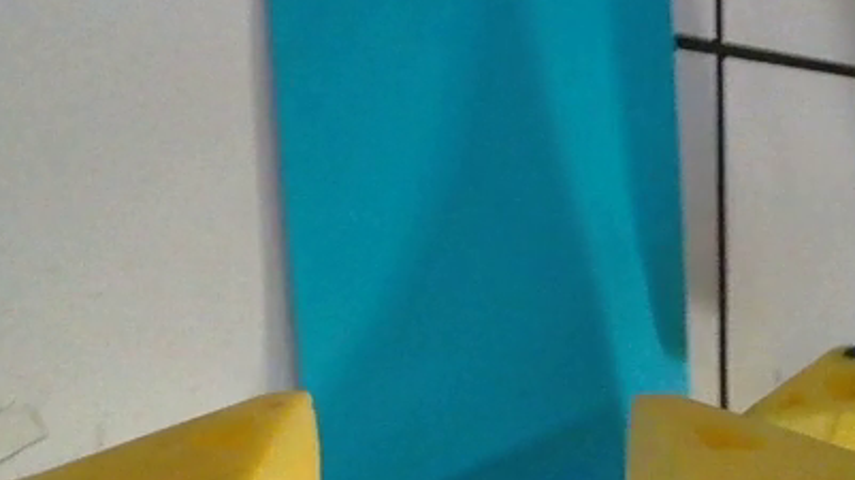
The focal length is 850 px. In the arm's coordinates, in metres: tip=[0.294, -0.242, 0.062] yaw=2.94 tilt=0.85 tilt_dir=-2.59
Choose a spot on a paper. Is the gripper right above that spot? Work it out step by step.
Paper: at (474, 229)
Spot straight below the gripper: (250, 359)
Error right in the picture ≈ 0.045 m
Error up in the picture ≈ 0.020 m
Picture right, in the arm's axes = (cos(yaw), sin(yaw)) = (cos(2.94), sin(2.94)) = (-0.980, 0.200)
Picture up, in the arm's axes = (-sin(yaw), cos(yaw)) = (-0.200, -0.980)
Move = error right · picture right + error up · picture up = 0.045 · (-0.980, 0.200) + 0.020 · (-0.200, -0.980) = (-0.048, -0.011) m
Target = tip + move = (0.294, -0.242) + (-0.048, -0.011) = (0.246, -0.253) m
Length of the move = √((-0.048)² + (-0.011)²) = 0.049 m
Lined up (within 0.02 m)? 0.049 ≥ 0.02, so no
